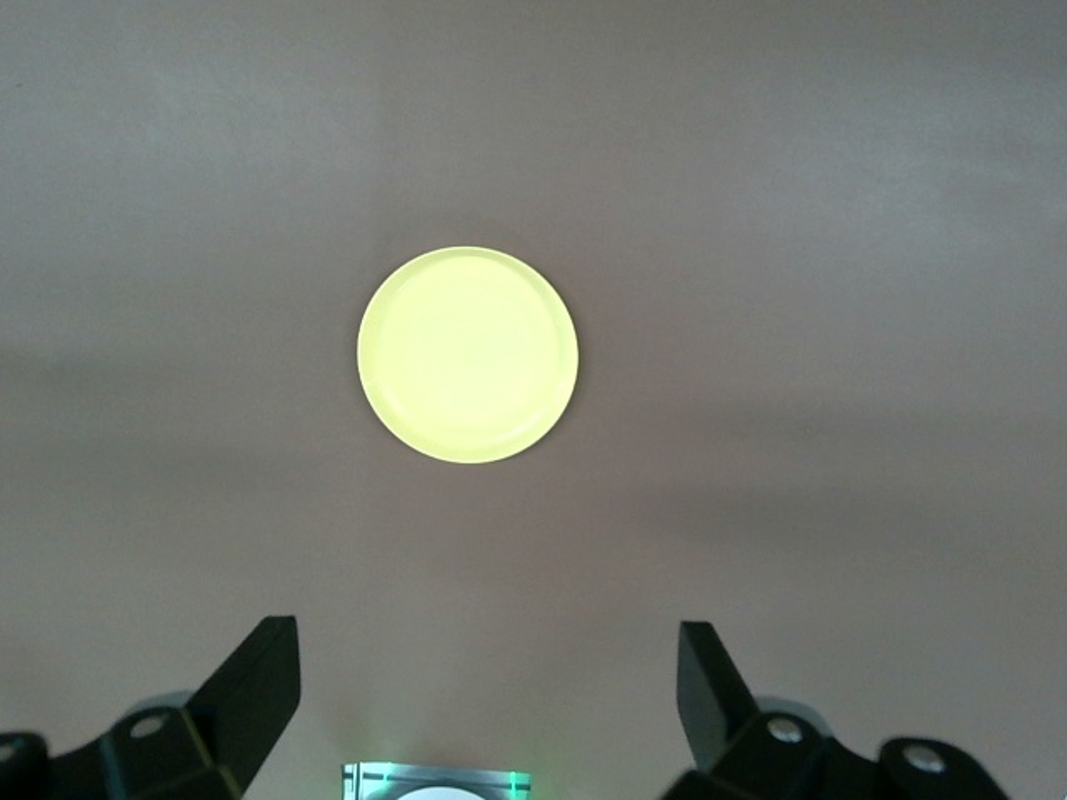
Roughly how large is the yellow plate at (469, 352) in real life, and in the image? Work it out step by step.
True size: about 18.8 cm
Edge pixels: (357, 355), (579, 355)
Size in pixels = 579 - 357 = 222 px
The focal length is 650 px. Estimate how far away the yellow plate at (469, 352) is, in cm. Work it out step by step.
Depth = focal length * true size / size in pixels = 650 * 18.8 / 222 = 55.0 cm
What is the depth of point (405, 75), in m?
0.505
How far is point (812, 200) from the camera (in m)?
0.530
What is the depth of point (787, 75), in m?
0.507
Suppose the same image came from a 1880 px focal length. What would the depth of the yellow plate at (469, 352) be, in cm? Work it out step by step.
Depth = focal length * true size / size in pixels = 1880 * 18.8 / 222 = 159.2 cm
